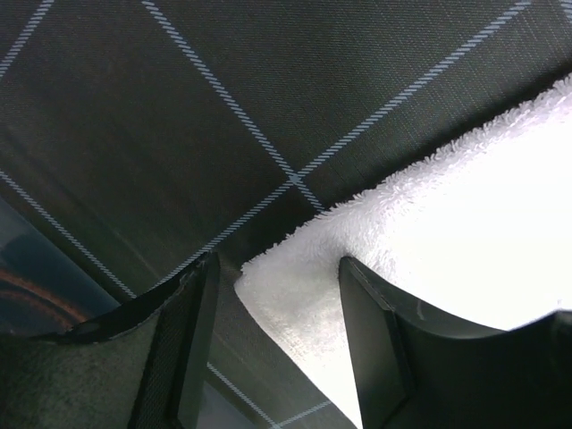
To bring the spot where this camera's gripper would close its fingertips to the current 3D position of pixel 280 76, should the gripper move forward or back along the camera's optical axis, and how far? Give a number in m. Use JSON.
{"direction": "back", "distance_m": 0.021}

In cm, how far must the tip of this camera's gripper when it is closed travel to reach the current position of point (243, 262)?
2.2

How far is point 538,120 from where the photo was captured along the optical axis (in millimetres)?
120

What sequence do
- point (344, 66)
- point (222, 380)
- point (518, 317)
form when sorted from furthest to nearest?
1. point (222, 380)
2. point (518, 317)
3. point (344, 66)

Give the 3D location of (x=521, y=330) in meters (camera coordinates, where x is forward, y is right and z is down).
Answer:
(0.042, 0.028, 0.014)

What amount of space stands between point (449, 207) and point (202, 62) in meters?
0.107

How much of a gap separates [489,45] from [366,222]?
7.3cm

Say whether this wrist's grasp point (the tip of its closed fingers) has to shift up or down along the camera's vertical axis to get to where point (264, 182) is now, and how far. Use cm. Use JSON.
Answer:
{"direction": "up", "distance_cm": 3.2}

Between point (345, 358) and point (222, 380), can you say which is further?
point (222, 380)

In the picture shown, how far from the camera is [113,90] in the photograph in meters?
0.138

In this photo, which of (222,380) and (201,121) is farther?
(222,380)

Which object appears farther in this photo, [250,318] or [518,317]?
[250,318]

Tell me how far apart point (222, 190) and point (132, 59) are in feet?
0.199

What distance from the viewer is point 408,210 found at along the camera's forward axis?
134mm

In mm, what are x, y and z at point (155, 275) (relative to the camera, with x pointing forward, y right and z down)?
(172, -64, 29)

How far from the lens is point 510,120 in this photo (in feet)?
0.401

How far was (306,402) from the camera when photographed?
0.197m

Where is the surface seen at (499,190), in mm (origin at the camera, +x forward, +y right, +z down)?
(126, 77, -9)

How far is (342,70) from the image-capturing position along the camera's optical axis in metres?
0.125

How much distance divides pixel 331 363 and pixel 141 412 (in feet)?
0.345

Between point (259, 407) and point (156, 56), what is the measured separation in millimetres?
189

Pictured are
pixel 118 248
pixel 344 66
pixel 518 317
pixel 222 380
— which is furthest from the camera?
pixel 222 380

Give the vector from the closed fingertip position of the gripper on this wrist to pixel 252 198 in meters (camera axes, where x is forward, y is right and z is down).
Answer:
(0.001, -0.011, -0.026)

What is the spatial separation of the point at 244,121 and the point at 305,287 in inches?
2.84

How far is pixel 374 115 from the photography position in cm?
13.1

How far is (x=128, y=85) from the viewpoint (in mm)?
136

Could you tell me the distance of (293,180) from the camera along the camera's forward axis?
0.474 ft
